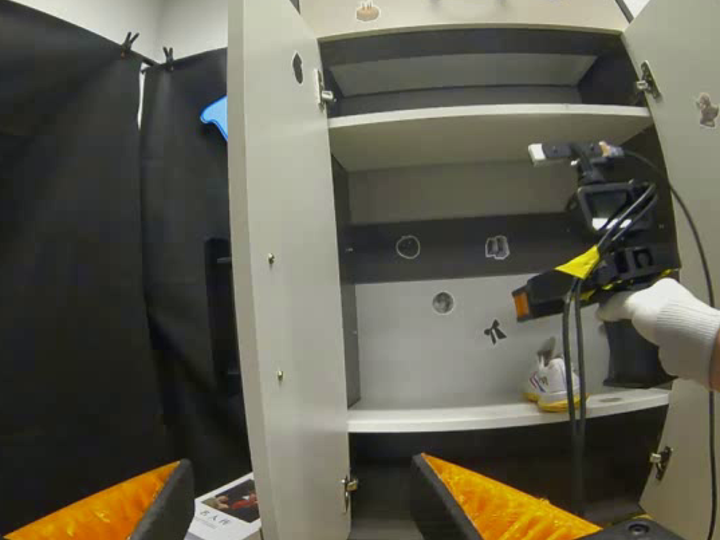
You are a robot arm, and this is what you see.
How far away does the spot at 610,362 sit from the point where this was shot?
70.4 centimetres

Can you tell me whether the spot at 545,464 or the spot at 258,280 is closer to the camera?
the spot at 258,280

distance the spot at 610,362 and the spot at 598,110
50.9 centimetres

How far apart are the spot at 189,114 and the spot at 150,131 in real space, point to point?
12.4 centimetres

Tell me the distance from the viewpoint to the spot at 221,172.
106.8 centimetres

For this image, is the camera closer to the spot at 598,110 or not, when compared with the spot at 150,131? True or false?
true

Camera distance of the spot at 189,114?
107.1 centimetres

